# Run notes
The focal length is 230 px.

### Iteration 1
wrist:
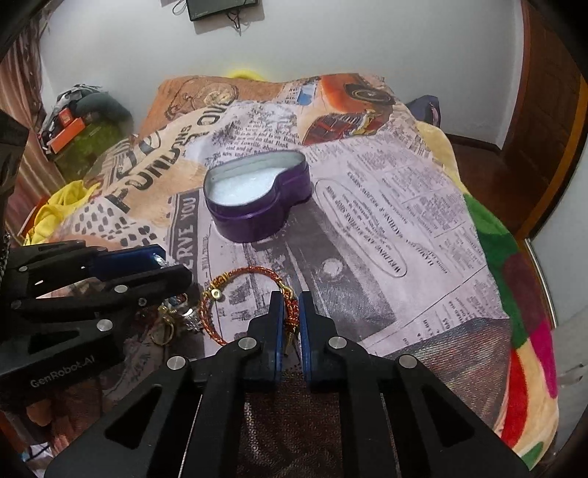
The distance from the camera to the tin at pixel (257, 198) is 0.16 m.
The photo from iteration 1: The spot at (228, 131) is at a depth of 0.29 m.

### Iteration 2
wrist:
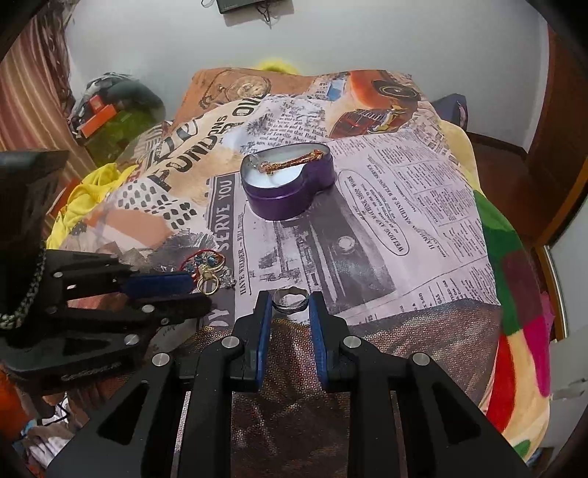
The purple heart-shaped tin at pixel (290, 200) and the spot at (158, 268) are 0.13 m apart.
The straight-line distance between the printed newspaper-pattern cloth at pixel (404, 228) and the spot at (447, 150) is 0.23 m.

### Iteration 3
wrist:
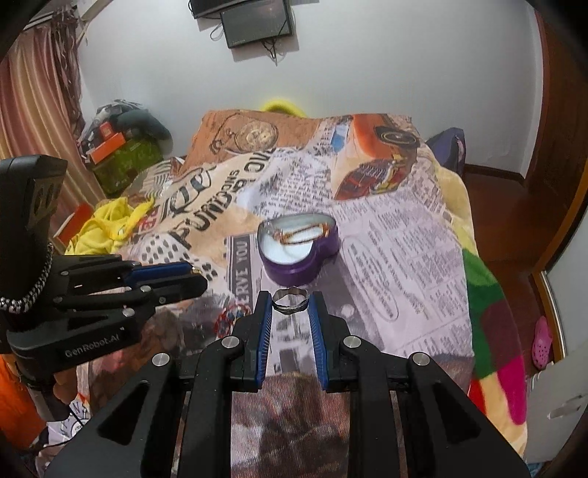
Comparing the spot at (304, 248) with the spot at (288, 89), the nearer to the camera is the spot at (304, 248).
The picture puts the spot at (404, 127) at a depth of 0.59 m.
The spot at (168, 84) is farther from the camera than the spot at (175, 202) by 0.76 m.
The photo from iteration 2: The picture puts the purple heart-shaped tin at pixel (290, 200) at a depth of 0.19 m.
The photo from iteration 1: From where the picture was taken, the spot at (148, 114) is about 0.53 m away.

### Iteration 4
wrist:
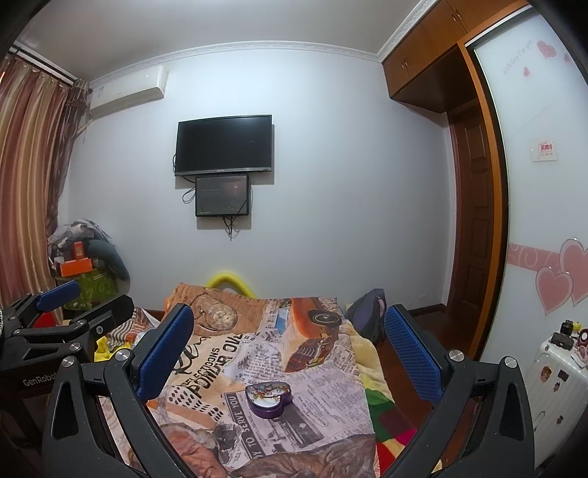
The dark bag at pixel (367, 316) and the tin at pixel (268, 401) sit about 1.32 m from each other.
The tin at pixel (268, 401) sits 0.38 m from the camera.
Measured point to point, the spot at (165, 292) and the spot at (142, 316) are 0.66 m apart.
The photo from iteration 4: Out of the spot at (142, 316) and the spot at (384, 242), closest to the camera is the spot at (142, 316).
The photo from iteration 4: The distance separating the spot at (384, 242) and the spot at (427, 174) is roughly 0.78 m.
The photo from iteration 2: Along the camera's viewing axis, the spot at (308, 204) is 0.21 m out.
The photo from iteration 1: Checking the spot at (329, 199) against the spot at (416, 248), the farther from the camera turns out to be the spot at (329, 199).
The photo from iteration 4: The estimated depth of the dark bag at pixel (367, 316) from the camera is 1.52 m.
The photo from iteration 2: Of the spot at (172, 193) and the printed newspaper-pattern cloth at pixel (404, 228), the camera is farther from the spot at (172, 193).
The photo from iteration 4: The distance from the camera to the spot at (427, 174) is 1.71 m.
